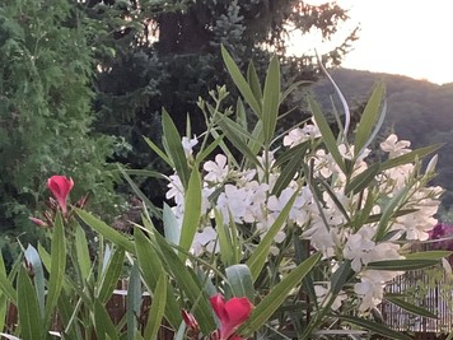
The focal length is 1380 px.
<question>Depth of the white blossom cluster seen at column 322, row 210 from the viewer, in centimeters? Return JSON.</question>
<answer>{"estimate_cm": 139.0}</answer>
